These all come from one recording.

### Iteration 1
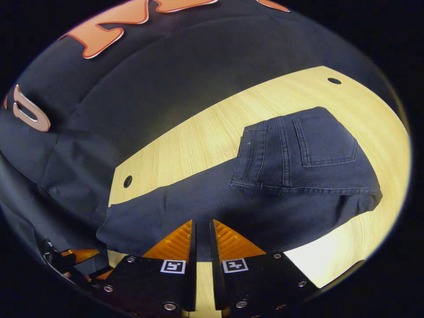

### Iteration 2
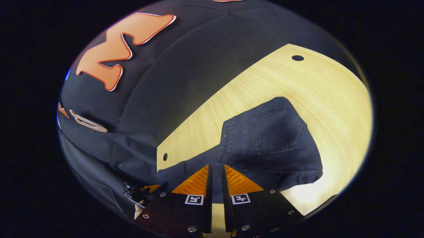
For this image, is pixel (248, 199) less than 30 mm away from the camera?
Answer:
no
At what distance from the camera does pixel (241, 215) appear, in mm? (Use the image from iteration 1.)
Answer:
about 144 mm
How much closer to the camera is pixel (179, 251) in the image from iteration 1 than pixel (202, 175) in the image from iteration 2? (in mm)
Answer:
33 mm
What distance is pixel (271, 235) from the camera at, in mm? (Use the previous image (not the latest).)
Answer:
about 113 mm
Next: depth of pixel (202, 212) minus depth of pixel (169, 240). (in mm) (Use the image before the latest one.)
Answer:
about 76 mm
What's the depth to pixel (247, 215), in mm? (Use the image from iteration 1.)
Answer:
about 141 mm
